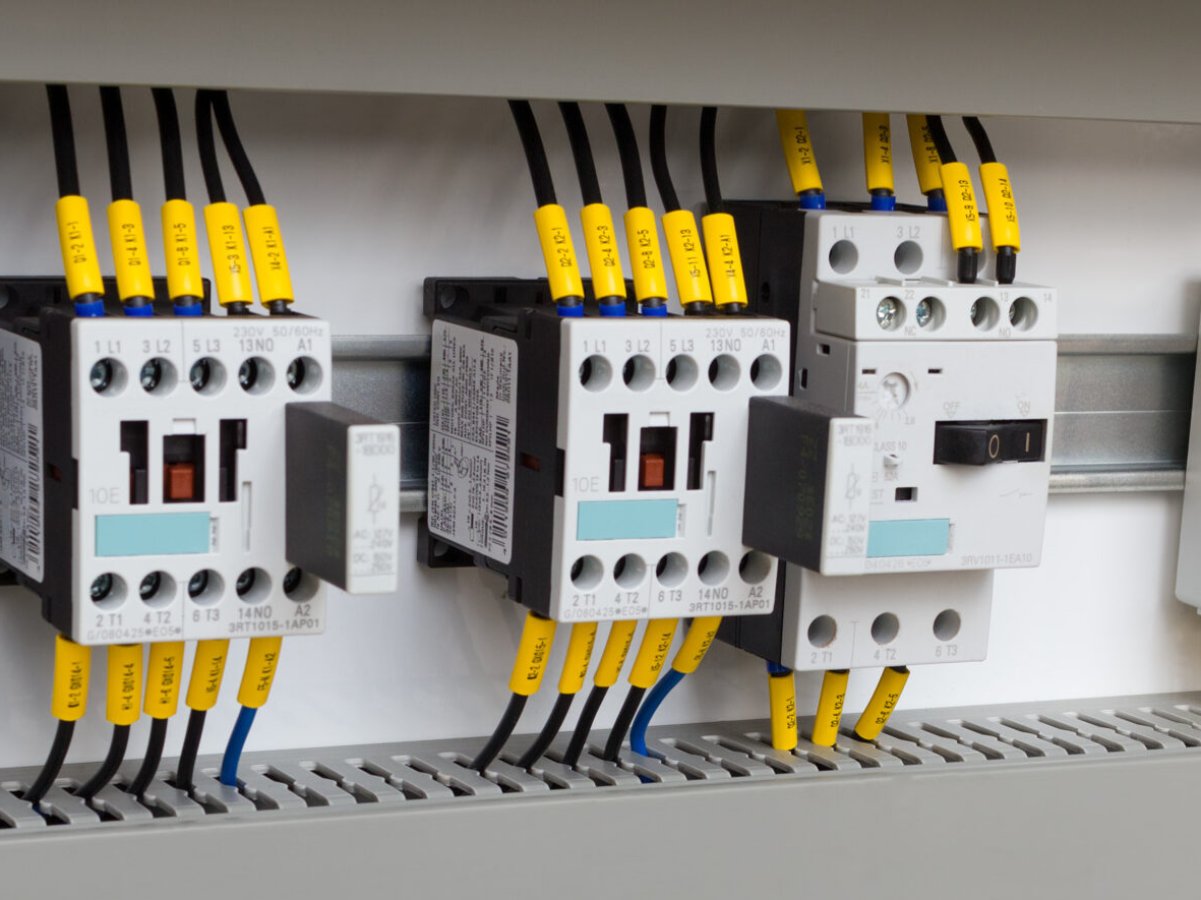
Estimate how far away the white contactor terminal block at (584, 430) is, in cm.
58.0
